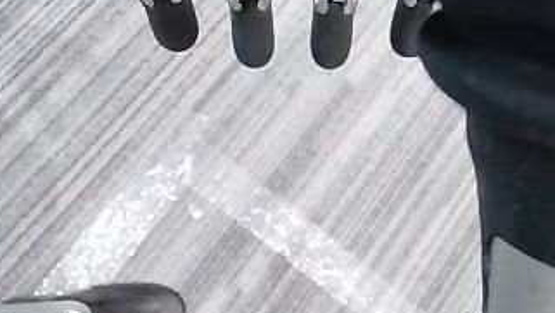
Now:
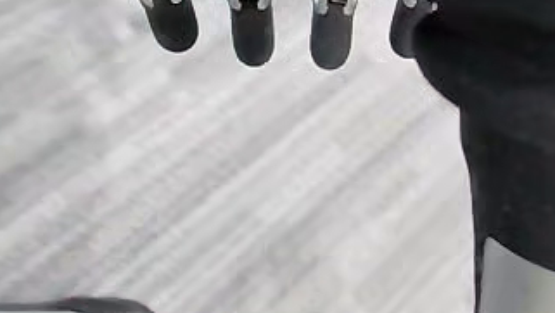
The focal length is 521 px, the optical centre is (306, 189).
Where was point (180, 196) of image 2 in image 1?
[435, 132]
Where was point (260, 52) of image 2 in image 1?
on the gripper
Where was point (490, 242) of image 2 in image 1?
on the gripper
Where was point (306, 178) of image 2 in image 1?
hidden
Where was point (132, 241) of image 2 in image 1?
[410, 176]
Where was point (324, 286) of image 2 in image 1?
out of view
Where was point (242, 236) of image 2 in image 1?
hidden
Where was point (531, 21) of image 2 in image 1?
on the gripper
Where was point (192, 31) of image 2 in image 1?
on the gripper
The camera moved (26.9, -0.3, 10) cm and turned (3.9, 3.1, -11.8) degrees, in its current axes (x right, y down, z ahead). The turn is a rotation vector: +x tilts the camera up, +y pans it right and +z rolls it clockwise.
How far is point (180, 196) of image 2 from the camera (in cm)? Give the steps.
In image 1: (435, 132)
Lens distortion: small
With the camera's turn undone = (435, 132) rotated by (-3.9, -3.1, 11.8) degrees = (410, 192)
Parallax in x = 410 − 180 = 230 px
Pixels from centre = 410 − 306 = 104 px
Depth = (focal length × move right − pixels from centre × move ahead) ÷ parallax = (521 × 26.9 − 104 × 10) ÷ 230 = (14014.9 − 1040) ÷ 230 = 12974.9 ÷ 230 = 56.4 cm
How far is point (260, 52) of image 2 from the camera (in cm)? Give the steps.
In image 1: it moves with the camera, so can't triangulate
Estimated depth ≈ 18.5 cm
